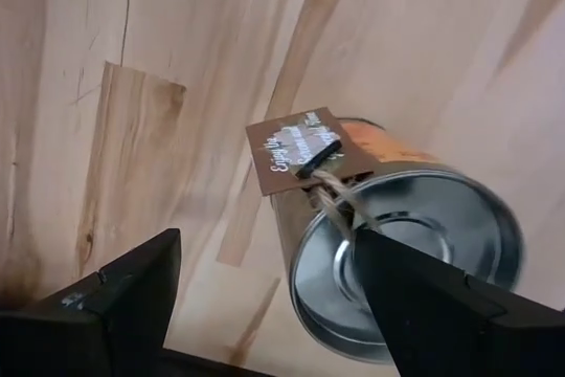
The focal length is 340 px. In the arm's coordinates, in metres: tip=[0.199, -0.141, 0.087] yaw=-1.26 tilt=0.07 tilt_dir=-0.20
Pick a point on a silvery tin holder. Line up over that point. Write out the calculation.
Silvery tin holder: pixel (474, 236)
Spot straight below the gripper: (249, 173)
Offset right in the image ≈ 0.069 m
Offset up in the image ≈ 0.002 m
Image right, in the arm's axes = (cos(yaw), sin(yaw)) = (cos(-1.26), sin(-1.26)) = (0.306, -0.952)
Image up, in the arm's axes = (-sin(yaw), cos(yaw)) = (0.952, 0.306)
Move = offset right · image right + offset up · image up = 0.069 · (0.306, -0.952) + 0.002 · (0.952, 0.306) = (0.023, -0.065) m
Target = tip + move = (0.199, -0.141) + (0.023, -0.065) = (0.222, -0.206) m
Length of the move = √(0.023² + (-0.065)²) = 0.069 m
Lined up before moving (within 0.02 m)? 0.069 ≥ 0.02, so no
